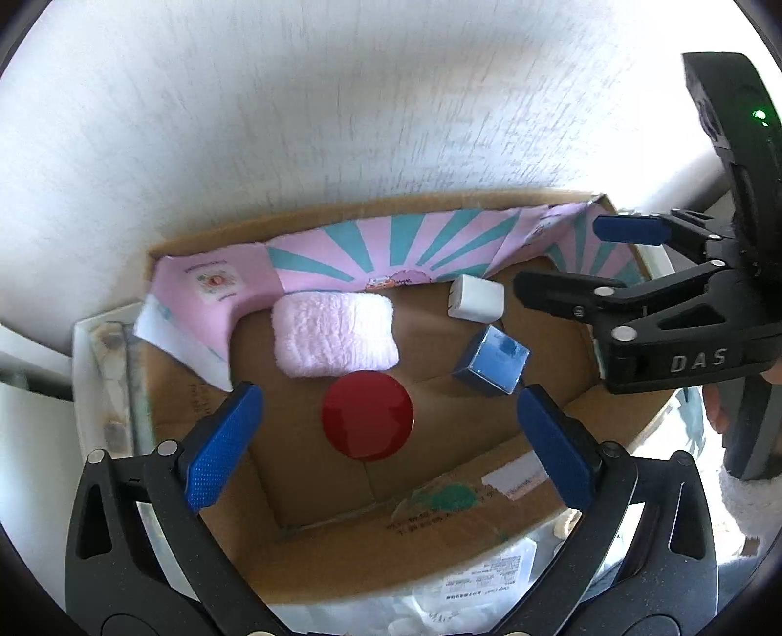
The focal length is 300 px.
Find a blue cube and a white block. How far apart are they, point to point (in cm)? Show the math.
Blue cube: pixel (494, 361), depth ≈ 17.3 cm
White block: pixel (477, 297), depth ≈ 18.7 cm
Difference across the image ≈ 4.0 cm
Depth difference = 18.7 - 17.3 = 1.4 cm
Total distance = sqrt(difference across the image^2 + depth difference^2) = sqrt(4.0^2 + 1.4^2) = 4.2 cm
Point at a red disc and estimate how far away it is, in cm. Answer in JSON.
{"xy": [368, 415], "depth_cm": 14.3}
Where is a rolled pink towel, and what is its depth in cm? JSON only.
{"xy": [335, 335], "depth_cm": 16.2}
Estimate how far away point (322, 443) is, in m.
0.171
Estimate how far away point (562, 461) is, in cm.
7.0
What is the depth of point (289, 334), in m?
0.156
